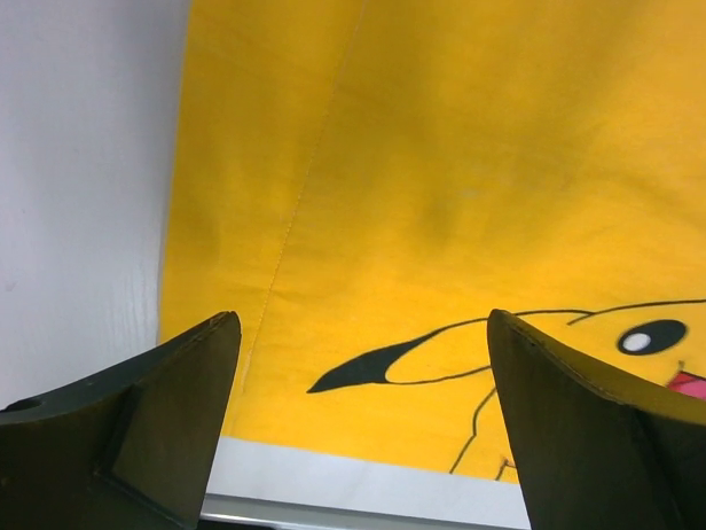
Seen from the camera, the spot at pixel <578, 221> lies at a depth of 0.16 m.
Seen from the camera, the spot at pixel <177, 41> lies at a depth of 0.13 m.
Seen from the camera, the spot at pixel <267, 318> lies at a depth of 0.19 m.
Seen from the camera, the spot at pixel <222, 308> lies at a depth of 0.19 m.
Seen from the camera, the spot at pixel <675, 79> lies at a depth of 0.13 m.
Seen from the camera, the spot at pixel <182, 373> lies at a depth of 0.10 m.
